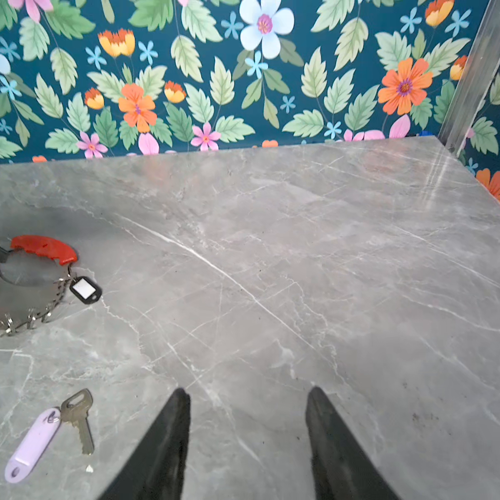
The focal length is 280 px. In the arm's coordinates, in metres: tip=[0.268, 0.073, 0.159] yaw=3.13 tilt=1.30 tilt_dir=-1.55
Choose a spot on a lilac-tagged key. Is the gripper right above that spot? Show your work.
Lilac-tagged key: pixel (36, 441)
Going straight down, the gripper lands at: (268, 488)
Gap right in the picture ≈ -0.185 m
Gap up in the picture ≈ 0.032 m
Picture right, in the arm's axes = (cos(yaw), sin(yaw)) = (cos(3.13), sin(3.13)) = (-1.000, 0.012)
Picture up, in the arm's axes = (-sin(yaw), cos(yaw)) = (-0.012, -1.000)
Move = gap right × picture right + gap up × picture up = -0.185 × (-1.000, 0.012) + 0.032 × (-0.012, -1.000) = (0.185, -0.034) m
Target = tip + move = (0.268, 0.073) + (0.185, -0.034) = (0.453, 0.039) m
Distance to move = √(0.185² + (-0.034)²) = 0.188 m
Lined up (within 0.02 m)? 0.188 ≥ 0.02, so no
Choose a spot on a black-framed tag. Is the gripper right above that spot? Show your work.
Black-framed tag: pixel (88, 292)
Going straight down, the gripper lands at: (268, 488)
Gap right in the picture ≈ -0.197 m
Gap up in the picture ≈ 0.172 m
Picture right, in the arm's axes = (cos(yaw), sin(yaw)) = (cos(3.13), sin(3.13)) = (-1.000, 0.012)
Picture up, in the arm's axes = (-sin(yaw), cos(yaw)) = (-0.012, -1.000)
Move = gap right × picture right + gap up × picture up = -0.197 × (-1.000, 0.012) + 0.172 × (-0.012, -1.000) = (0.195, -0.174) m
Target = tip + move = (0.268, 0.073) + (0.195, -0.174) = (0.463, -0.101) m
Distance to move = √(0.195² + (-0.174)²) = 0.261 m
Lined up (within 0.02 m)? 0.261 ≥ 0.02, so no
